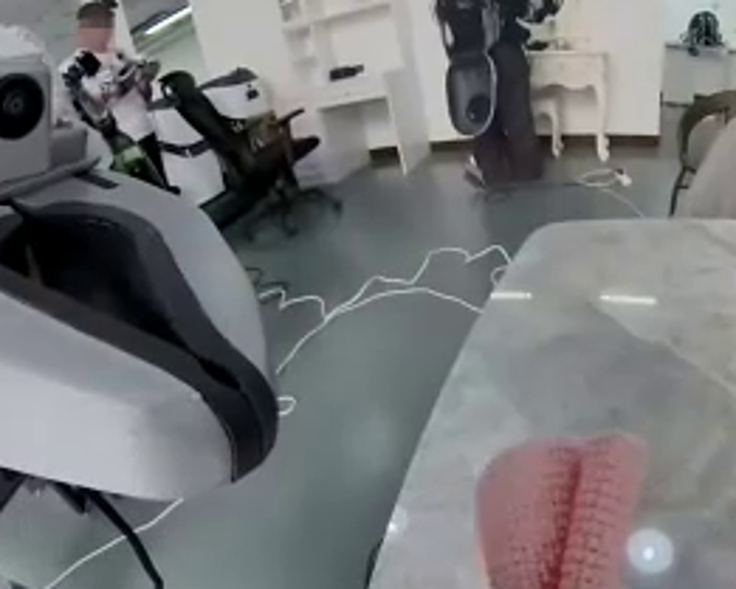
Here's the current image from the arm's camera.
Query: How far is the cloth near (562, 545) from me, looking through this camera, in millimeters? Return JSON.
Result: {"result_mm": 72}
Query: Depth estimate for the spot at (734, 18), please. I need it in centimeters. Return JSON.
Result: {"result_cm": 321.2}
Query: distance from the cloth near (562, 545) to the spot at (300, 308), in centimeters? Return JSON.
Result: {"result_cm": 199.8}
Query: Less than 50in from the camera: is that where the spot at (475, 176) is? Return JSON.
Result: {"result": false}
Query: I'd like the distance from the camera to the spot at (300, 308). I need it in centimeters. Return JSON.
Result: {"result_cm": 204.1}
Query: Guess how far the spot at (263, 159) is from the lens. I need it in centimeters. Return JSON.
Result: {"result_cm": 286.7}
